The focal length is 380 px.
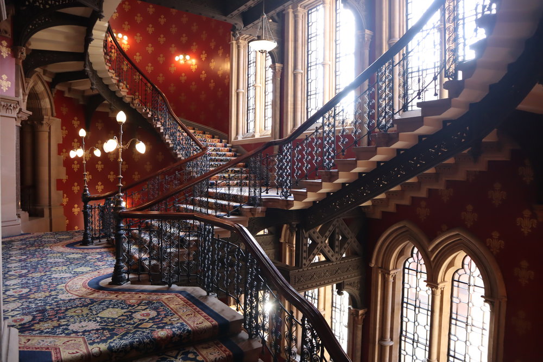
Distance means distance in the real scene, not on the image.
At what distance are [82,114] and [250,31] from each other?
20.0ft

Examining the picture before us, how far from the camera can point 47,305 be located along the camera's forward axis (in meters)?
3.99

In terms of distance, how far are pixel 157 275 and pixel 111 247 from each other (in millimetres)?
1968

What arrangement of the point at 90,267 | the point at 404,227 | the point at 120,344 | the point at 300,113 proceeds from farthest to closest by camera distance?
the point at 300,113, the point at 404,227, the point at 90,267, the point at 120,344

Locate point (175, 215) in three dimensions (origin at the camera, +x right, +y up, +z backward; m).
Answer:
(-1.09, -0.39, -4.34)

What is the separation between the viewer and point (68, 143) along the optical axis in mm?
11273

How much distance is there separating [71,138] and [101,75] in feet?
9.09

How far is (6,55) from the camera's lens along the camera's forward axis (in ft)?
22.8

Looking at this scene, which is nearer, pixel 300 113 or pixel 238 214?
pixel 238 214

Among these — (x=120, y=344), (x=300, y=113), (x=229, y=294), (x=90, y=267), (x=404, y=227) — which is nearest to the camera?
(x=120, y=344)

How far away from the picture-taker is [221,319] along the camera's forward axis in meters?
3.62

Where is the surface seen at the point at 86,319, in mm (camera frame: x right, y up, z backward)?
(-1744, -1308, -3619)

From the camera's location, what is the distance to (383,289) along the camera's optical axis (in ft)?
24.4

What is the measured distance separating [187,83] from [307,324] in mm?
11691

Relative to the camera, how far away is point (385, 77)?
4.60m

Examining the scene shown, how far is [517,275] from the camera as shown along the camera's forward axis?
542cm

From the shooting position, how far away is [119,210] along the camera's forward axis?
17.6ft

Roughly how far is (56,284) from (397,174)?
14.7ft

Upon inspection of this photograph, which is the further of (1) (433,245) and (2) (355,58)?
(2) (355,58)

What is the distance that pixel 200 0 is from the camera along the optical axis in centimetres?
810

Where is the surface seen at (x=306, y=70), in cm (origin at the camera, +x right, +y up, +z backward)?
(86, 271, -942)

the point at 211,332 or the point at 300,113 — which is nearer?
the point at 211,332

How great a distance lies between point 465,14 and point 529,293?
4.16 meters
